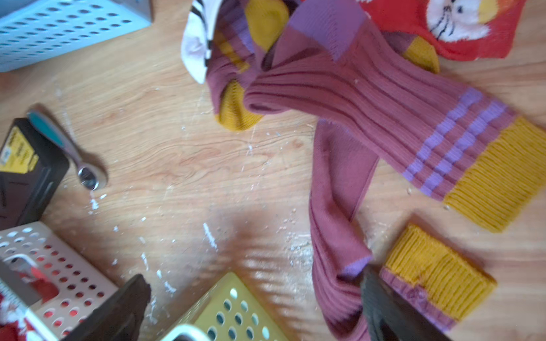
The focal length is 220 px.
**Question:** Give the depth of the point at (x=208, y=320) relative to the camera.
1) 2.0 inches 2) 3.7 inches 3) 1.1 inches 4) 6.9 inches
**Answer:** 4) 6.9 inches

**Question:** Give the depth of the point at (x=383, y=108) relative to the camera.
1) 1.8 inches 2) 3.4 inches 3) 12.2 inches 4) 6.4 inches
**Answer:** 4) 6.4 inches

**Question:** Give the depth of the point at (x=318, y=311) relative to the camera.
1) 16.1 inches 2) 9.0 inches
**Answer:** 2) 9.0 inches

